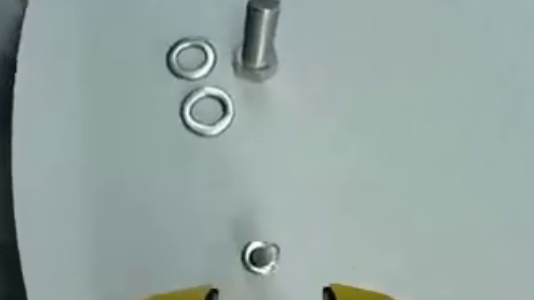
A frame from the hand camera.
Looking through the camera, the washer is about 25cm away.
The estimated width of the washer is 4cm.
The real-world distance between the stud @ (260,33) and the washer @ (192,55) is approximately 7cm.
